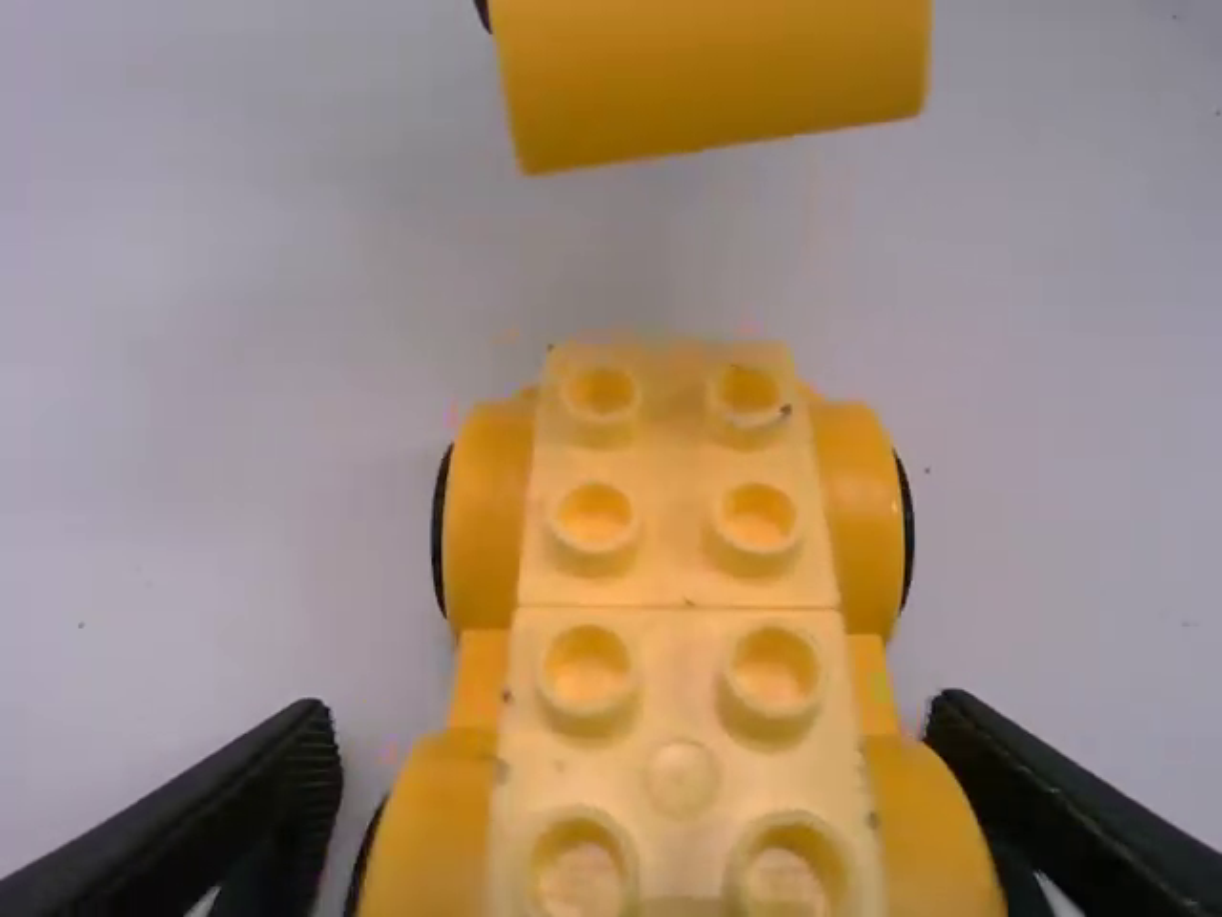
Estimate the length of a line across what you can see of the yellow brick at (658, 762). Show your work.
Real size ≈ 3.0 cm
Endpoints: (499, 762), (862, 762)
Apparent size = 862 - 499 = 363 px
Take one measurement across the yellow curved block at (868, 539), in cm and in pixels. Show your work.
Real size ≈ 2.8 cm
Endpoints: (846, 404), (885, 638)
Apparent size = √((885 - 846)² + (638 - 404)²) = 237 px
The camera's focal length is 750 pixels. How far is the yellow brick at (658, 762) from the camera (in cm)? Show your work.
Depth = focal length × real size / apparent size = 750 × 3.0 / 363 = 6.2 cm
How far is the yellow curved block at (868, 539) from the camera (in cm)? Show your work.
Depth = focal length × real size / apparent size = 750 × 2.8 / 237 = 8.9 cm
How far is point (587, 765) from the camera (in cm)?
6.2
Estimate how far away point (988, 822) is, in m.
0.078
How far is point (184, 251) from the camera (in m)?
0.169
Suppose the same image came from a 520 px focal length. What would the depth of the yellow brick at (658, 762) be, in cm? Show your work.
Depth = focal length × real size / apparent size = 520 × 3.0 / 363 = 4.3 cm
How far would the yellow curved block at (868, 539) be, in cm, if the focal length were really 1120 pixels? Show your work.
Depth = focal length × real size / apparent size = 1120 × 2.8 / 237 = 13.2 cm
